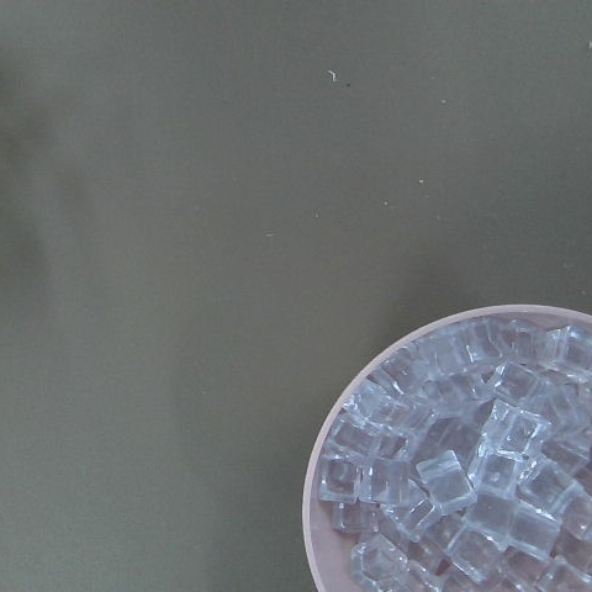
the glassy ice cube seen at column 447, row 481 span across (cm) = 2.0
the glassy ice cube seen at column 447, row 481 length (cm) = 2.9
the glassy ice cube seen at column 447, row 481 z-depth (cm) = 30.4
